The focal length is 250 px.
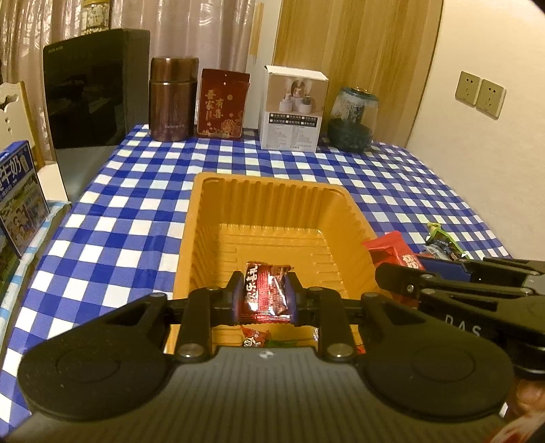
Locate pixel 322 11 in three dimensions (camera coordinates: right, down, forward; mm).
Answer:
(146, -526, 485)

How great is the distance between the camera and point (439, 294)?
9.5 centimetres

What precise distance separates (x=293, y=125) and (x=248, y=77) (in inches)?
5.82

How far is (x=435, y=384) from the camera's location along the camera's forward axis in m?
0.04

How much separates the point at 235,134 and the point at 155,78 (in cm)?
23.5

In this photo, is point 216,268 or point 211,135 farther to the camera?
point 211,135

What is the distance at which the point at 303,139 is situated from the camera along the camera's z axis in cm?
57.1

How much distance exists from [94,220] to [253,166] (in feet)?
1.04

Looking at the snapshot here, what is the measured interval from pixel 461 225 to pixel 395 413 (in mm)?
580

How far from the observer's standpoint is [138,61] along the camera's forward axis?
0.66m

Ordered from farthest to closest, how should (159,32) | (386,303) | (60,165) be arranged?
(159,32), (60,165), (386,303)

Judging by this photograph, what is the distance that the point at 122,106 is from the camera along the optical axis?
2.055 feet

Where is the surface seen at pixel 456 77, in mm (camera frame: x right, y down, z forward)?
(559, -403, 501)

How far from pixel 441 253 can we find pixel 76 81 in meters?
1.00

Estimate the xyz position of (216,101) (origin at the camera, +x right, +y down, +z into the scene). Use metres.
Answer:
(-0.109, -0.255, 0.523)

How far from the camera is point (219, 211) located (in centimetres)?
33.9

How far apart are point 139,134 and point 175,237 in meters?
0.39

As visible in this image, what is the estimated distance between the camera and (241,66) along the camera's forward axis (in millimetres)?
1278

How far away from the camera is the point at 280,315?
13.1cm

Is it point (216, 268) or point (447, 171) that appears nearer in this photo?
point (216, 268)

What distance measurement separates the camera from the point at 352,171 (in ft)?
1.80

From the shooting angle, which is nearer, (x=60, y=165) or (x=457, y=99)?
(x=457, y=99)

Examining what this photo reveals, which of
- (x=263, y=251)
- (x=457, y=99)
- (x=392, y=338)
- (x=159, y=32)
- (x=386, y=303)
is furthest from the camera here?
(x=159, y=32)
